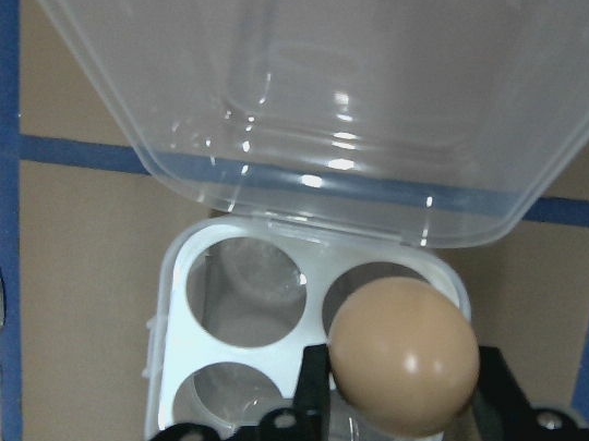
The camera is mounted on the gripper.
(1) The brown egg width?
Solution: 1.8 inches
(2) Depth to the brown egg, please.
Solution: 5.5 inches
(3) Estimate depth: the egg tray.
Solution: 7.8 inches
